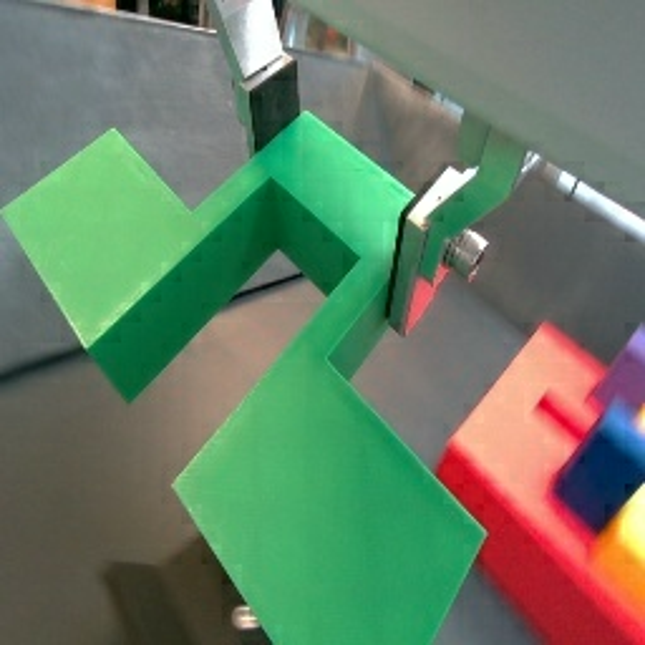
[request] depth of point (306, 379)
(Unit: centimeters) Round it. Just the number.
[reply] 11
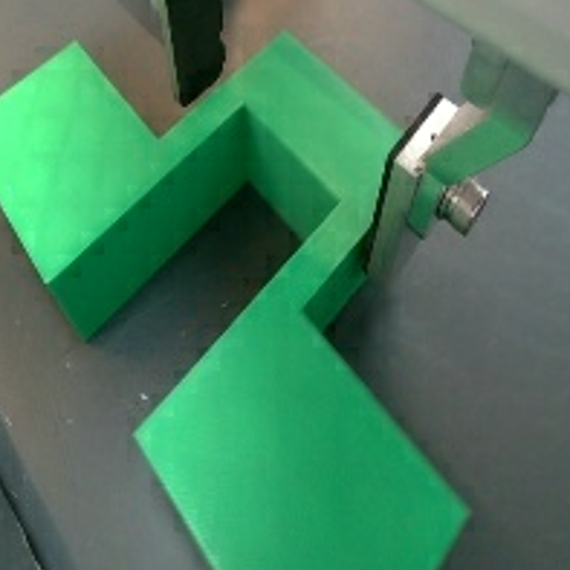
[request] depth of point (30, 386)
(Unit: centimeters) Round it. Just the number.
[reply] 14
